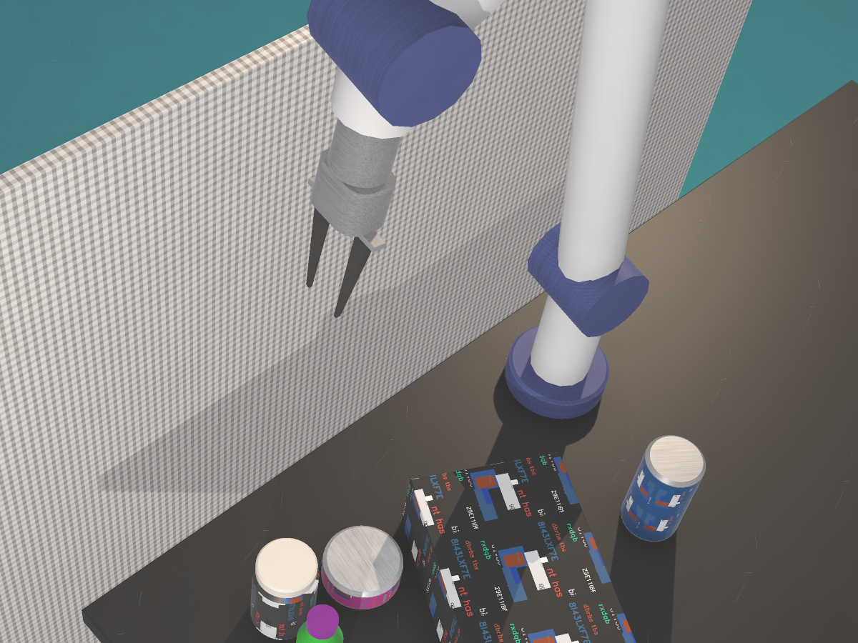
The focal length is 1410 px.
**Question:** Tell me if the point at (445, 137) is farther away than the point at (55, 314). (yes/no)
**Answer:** Yes.

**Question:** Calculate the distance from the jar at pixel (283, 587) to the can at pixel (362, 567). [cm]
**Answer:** 12 centimeters.

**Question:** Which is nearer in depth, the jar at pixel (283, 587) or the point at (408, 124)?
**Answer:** The point at (408, 124).

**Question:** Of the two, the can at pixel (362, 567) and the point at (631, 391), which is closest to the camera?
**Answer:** The can at pixel (362, 567).

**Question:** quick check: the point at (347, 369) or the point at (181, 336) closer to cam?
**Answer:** The point at (181, 336).

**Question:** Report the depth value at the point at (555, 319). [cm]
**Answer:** 158 centimeters.

